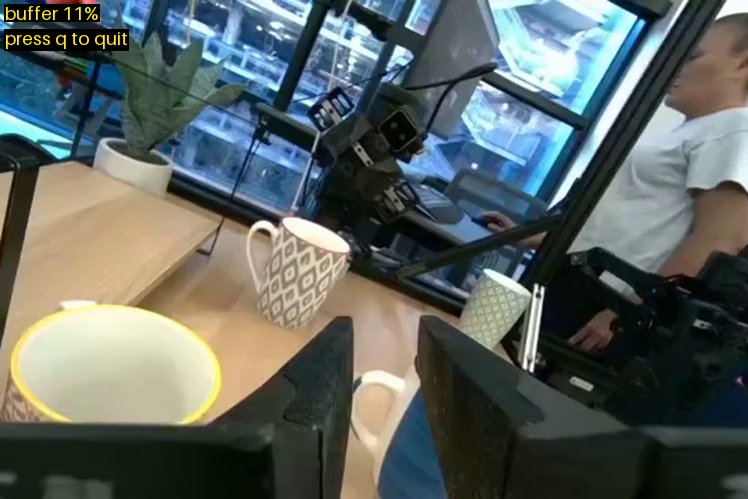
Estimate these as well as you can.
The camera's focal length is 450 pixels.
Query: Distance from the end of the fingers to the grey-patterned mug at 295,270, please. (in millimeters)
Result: ~381 mm
